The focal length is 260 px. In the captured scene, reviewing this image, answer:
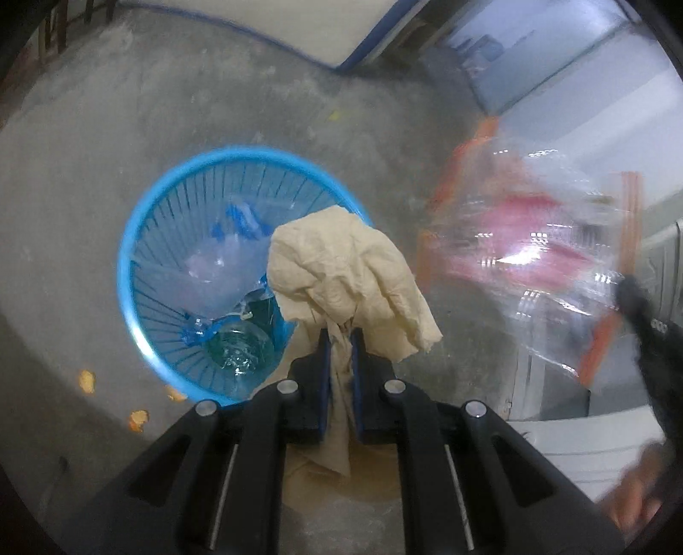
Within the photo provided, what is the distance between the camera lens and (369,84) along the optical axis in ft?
2.76

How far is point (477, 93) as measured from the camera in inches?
74.92

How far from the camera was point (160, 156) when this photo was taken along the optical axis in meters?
0.39

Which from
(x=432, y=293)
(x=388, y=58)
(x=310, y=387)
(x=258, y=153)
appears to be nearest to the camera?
(x=310, y=387)

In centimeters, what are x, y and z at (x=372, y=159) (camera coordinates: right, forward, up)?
(8.1, 66.5, 31.0)

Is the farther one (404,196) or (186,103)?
(404,196)

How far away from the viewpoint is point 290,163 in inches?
10.20

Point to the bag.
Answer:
(529,265)

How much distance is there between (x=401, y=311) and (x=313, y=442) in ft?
0.22

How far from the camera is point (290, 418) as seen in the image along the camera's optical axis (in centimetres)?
7.0

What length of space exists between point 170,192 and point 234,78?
590 millimetres

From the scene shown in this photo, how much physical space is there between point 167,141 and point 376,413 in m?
0.58

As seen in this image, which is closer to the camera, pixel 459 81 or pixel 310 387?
pixel 310 387

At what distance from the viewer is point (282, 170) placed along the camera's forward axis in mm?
265

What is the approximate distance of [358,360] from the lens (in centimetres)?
9.5

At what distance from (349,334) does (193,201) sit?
224mm

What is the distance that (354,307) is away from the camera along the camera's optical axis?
4.53 inches

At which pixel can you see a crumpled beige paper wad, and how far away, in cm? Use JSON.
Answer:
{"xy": [346, 273], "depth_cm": 11.0}

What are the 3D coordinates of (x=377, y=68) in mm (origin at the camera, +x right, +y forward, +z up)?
(169, 956, 977)

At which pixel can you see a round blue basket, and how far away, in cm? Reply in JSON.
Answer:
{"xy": [128, 273], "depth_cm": 15.3}
